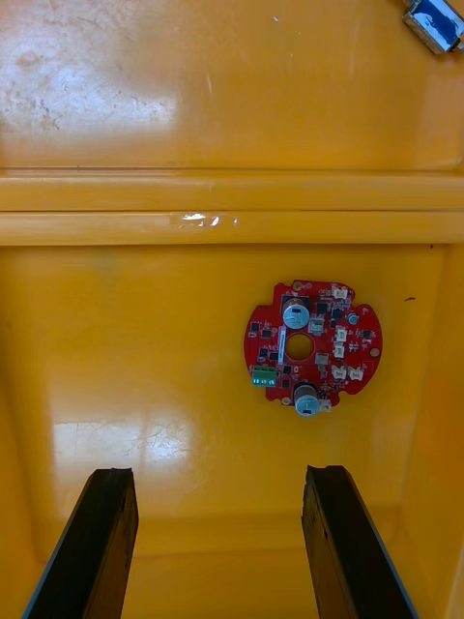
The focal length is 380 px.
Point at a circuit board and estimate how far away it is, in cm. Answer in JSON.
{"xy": [347, 346], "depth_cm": 25.4}
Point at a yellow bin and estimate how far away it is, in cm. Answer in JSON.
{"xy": [144, 191], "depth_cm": 16.9}
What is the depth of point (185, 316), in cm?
25.7
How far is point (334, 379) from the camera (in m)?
0.260
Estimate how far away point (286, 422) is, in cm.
28.5
